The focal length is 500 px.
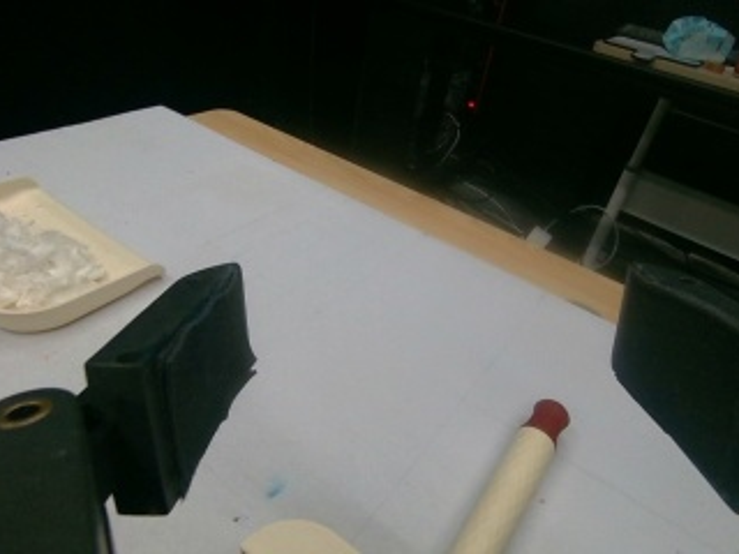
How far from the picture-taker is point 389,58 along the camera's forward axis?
61.72 inches

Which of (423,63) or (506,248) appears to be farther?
(423,63)

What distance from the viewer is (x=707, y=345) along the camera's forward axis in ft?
0.24

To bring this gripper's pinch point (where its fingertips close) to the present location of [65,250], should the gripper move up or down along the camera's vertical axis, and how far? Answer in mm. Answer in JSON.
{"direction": "up", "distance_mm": 26}

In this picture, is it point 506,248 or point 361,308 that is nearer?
point 361,308

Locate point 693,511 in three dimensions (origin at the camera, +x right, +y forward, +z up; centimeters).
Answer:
(18.1, 27.0, -13.1)

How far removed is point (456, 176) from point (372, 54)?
61.9cm

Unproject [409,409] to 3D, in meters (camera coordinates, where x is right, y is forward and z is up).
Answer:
(0.025, 0.303, -0.081)

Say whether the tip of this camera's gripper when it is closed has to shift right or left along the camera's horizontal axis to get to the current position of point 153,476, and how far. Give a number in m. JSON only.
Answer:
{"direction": "left", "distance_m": 0.043}

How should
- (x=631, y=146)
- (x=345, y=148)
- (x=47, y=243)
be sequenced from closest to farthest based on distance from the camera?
(x=47, y=243) < (x=631, y=146) < (x=345, y=148)

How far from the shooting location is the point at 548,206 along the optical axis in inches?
70.11

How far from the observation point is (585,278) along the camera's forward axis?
18.70 inches

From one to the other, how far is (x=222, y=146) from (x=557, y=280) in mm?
379

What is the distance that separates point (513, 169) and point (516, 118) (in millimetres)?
184

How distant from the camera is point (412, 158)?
5.788 ft

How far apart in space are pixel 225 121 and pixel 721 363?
667mm

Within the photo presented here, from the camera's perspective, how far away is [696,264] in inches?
67.98

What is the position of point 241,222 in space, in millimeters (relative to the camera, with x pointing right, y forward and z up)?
(-111, 441, 47)

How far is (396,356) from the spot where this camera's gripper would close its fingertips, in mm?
230

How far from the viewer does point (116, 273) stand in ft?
1.19

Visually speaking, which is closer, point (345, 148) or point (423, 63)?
point (423, 63)

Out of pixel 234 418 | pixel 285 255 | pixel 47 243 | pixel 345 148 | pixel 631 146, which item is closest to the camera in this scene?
pixel 234 418

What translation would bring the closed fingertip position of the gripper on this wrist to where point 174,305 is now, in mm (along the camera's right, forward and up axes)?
(-45, -30, 4)

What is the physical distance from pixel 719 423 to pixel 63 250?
1.219 ft

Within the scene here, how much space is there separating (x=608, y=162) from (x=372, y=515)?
5.143 ft

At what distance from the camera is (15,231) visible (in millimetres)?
348

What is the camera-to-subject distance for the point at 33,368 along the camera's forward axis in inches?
11.58
